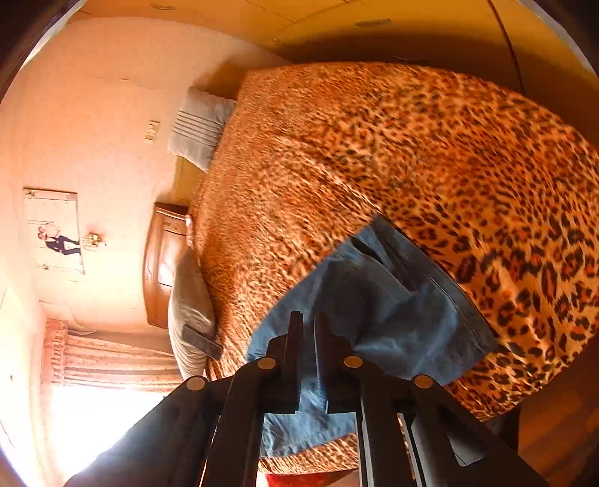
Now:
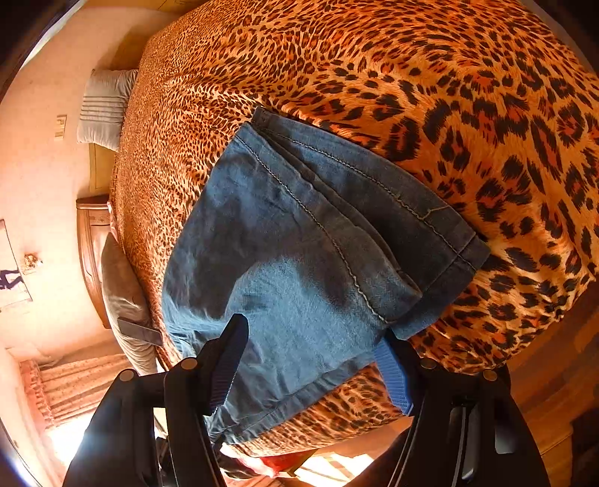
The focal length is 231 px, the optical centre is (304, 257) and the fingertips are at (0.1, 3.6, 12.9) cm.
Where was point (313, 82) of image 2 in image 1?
[419, 208]
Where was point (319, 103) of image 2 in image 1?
[421, 228]
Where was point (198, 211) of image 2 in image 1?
[316, 275]
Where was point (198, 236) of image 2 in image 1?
[312, 294]
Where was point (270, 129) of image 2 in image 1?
[385, 235]
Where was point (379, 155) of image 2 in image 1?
[452, 278]
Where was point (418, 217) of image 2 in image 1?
[464, 319]
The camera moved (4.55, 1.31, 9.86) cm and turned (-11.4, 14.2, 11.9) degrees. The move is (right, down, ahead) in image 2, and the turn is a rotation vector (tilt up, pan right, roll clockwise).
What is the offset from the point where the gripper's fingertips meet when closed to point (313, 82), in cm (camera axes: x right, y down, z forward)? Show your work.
In image 1: (419, 208)
Lens distortion: too large to triangulate
Depth by eye ≈ 14.0 cm
Right of the camera ≈ 0.7 cm
Down from the camera ≈ -13.4 cm
From the fingertips = (right, down, depth) − fingertips = (0.7, -13.4, 14.0) − (0.1, 3.6, 12.9) = (0.6, -17.0, 1.1) cm
Is that point where the fingertips would close? no
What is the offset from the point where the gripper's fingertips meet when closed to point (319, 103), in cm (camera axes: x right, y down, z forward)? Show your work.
In image 1: (421, 228)
Lens distortion: too large to triangulate
Depth by eye ≈ 14.1 cm
Right of the camera ≈ 1.1 cm
Down from the camera ≈ -11.2 cm
From the fingertips = (right, down, depth) − fingertips = (1.1, -11.2, 14.1) − (0.1, 3.6, 12.9) = (1.0, -14.8, 1.2) cm
Is that point where the fingertips would close? no
